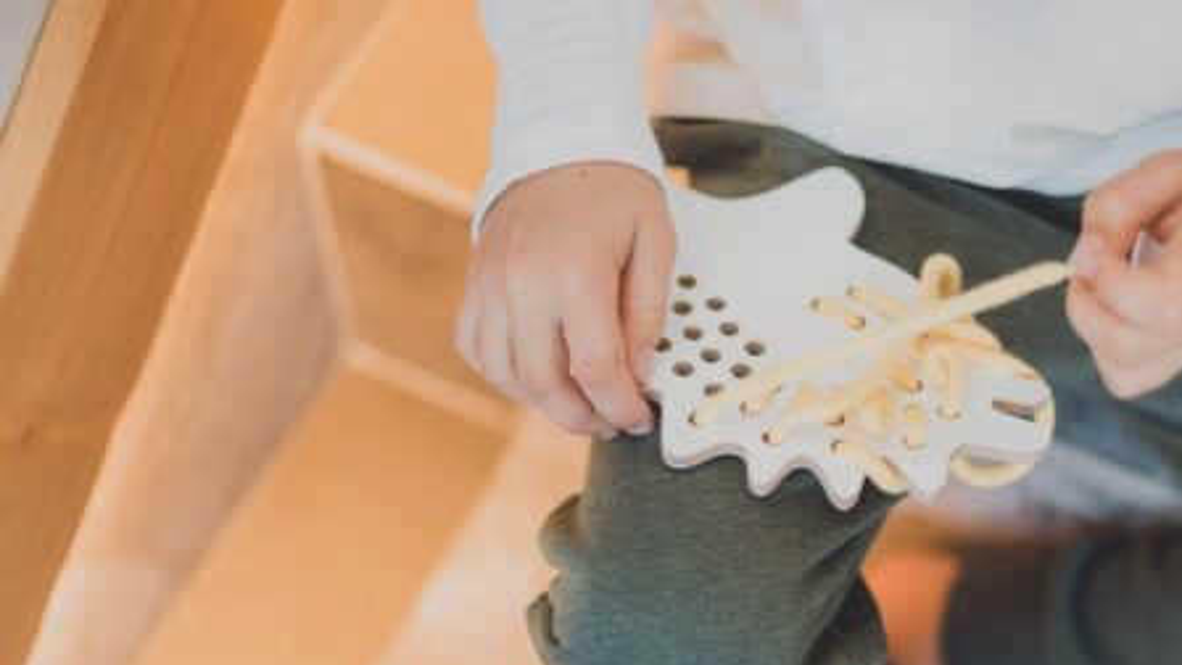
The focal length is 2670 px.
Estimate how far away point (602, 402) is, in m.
0.996
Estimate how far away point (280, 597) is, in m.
1.385
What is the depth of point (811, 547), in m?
1.030
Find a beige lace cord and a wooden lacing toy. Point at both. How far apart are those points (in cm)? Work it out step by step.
Beige lace cord: pixel (901, 370), depth ≈ 100.2 cm
Wooden lacing toy: pixel (850, 386), depth ≈ 99.4 cm
Difference in the image plane ≈ 2.0 cm
Depth difference = 100.2 - 99.4 = 0.8 cm
Distance = sqrt(difference in the image plane^2 + depth difference^2) = sqrt(2.0^2 + 0.8^2) = 2.2 cm
